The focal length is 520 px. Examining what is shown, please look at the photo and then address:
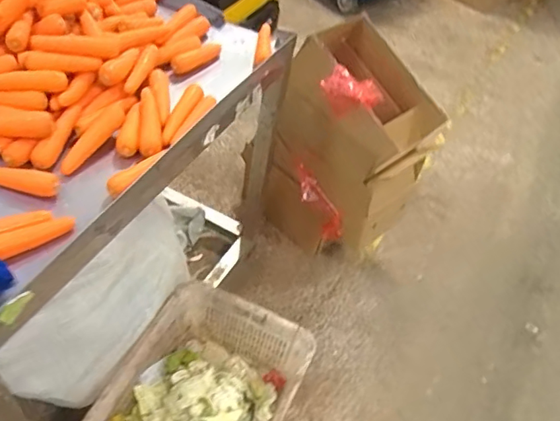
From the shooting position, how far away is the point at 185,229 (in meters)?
2.06

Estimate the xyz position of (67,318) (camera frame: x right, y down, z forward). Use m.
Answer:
(-0.564, 0.286, 1.290)

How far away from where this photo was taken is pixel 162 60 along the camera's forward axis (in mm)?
1294

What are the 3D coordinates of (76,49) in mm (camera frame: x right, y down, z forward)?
(-451, -353, 1127)

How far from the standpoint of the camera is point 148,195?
1030 millimetres

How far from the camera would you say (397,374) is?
181.9 centimetres

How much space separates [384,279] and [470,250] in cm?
44.0

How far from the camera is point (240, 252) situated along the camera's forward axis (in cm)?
198.8

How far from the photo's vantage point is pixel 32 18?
114.9cm

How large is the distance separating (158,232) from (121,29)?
1.966 ft

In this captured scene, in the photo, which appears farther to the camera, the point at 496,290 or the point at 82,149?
the point at 496,290

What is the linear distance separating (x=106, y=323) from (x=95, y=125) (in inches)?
22.86

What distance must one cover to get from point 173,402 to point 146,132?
2.636 feet

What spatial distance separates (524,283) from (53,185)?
1.88 m

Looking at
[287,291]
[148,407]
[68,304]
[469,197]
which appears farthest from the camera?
[469,197]

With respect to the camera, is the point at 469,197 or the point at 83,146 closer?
the point at 83,146

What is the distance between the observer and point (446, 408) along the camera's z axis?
5.728 ft

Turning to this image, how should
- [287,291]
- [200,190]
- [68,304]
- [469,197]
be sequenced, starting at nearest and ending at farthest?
1. [68,304]
2. [287,291]
3. [200,190]
4. [469,197]

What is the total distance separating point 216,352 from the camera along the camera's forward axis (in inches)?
66.32

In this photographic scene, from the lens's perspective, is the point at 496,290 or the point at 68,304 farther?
the point at 496,290

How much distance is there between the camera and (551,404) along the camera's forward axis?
181.8 centimetres

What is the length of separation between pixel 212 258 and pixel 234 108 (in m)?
0.91

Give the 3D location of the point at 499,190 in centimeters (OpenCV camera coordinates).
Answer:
(100.6, -8.0, 262.6)
